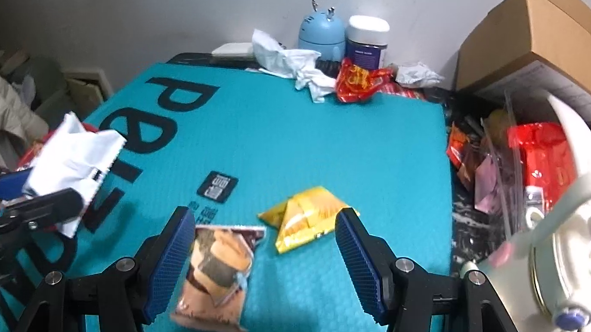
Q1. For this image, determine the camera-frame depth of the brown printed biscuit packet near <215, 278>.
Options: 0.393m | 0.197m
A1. 0.197m

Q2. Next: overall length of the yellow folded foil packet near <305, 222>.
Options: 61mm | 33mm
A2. 61mm

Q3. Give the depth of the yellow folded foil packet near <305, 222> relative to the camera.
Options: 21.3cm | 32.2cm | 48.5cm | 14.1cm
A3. 21.3cm

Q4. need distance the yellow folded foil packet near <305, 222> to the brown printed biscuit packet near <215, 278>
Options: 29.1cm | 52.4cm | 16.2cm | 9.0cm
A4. 9.0cm

